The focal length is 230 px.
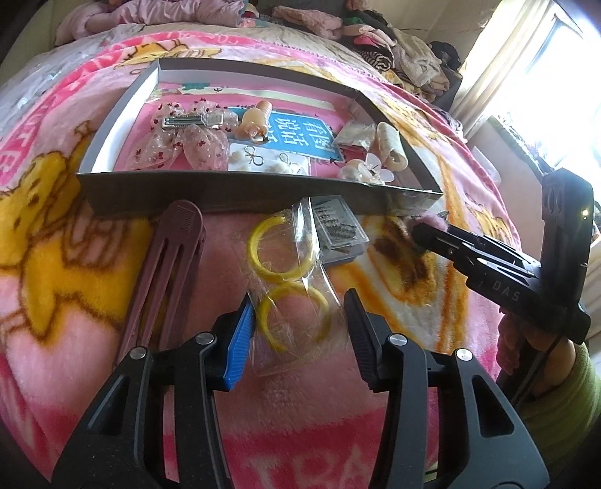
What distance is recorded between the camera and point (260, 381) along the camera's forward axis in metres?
0.105

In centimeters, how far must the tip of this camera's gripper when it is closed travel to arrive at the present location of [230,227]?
6.3

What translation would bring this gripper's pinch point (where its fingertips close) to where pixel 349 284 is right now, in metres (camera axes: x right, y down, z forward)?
(0.033, -0.006, 0.020)

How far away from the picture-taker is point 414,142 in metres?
0.355

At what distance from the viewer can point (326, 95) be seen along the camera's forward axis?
29.9 cm

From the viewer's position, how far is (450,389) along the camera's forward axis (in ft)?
0.174

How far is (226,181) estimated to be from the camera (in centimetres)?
11.8

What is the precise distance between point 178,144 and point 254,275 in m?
0.109

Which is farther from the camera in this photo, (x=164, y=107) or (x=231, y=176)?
(x=164, y=107)

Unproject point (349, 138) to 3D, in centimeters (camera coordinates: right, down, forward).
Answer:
(5.5, -11.3, 23.7)

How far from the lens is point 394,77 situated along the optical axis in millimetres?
1230

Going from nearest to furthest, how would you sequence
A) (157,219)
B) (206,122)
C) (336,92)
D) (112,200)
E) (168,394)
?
(168,394), (112,200), (157,219), (206,122), (336,92)

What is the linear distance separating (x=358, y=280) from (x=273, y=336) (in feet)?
0.260

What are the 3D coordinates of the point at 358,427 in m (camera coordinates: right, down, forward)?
(0.036, 0.114, 0.104)

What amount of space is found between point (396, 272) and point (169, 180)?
0.171 m

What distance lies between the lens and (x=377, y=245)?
0.587 ft

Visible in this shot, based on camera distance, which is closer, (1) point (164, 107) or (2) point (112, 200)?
(2) point (112, 200)

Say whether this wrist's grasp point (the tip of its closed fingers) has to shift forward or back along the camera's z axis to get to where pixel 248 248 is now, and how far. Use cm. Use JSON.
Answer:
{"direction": "back", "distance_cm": 1.8}

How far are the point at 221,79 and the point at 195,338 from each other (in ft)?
0.996

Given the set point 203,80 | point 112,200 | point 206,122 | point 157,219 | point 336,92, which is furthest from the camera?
point 336,92

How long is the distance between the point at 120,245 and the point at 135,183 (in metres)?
0.040

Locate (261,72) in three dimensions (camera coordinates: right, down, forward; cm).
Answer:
(-5.2, -22.5, 24.9)

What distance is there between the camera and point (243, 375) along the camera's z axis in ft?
0.341

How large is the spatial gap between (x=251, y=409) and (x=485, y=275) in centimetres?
15.3

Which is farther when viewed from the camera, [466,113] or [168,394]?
[466,113]

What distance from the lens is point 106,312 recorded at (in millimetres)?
87

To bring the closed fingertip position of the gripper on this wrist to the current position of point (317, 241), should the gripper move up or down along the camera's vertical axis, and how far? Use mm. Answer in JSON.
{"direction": "up", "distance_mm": 34}
